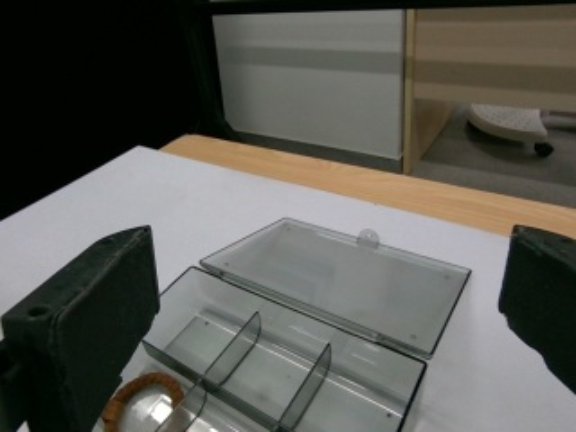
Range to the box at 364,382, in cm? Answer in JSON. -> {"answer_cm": 24.4}
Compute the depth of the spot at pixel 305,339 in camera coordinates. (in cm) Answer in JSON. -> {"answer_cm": 26.2}
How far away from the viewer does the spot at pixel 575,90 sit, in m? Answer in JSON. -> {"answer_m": 1.099}
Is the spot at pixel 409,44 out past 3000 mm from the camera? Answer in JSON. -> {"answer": false}
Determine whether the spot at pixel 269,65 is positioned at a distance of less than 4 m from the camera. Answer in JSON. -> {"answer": true}
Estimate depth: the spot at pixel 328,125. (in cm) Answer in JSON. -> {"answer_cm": 160.6}
